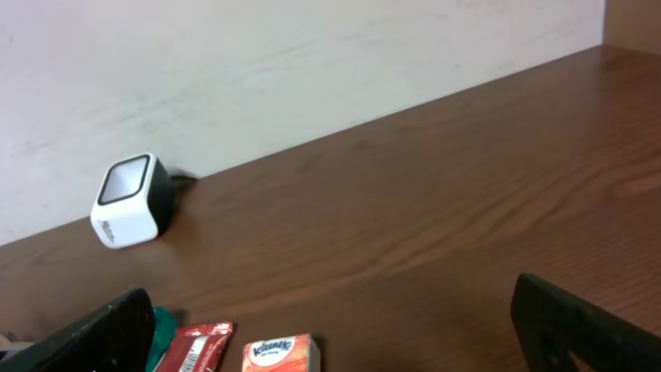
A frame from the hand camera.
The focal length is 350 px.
**Pixel column 504, row 218 and pixel column 232, row 136: which of them is farther from the lens?**
It's pixel column 232, row 136.

**How far away from the viewer does pixel column 58, row 300 sit?**
Approximately 42.5 cm.

**Is pixel column 282, row 324 further away from the camera than pixel column 510, row 43? Reply YES or NO.**
NO

**Estimate the distance between the camera and pixel column 379, row 316.**
About 28.4 cm from the camera.

**Need depth of pixel column 550, row 22 from the camera.**
Looks like 56.5 cm.

**So how far is pixel column 504, row 218 from pixel column 510, row 43?**
Straight line: 37.4 cm.

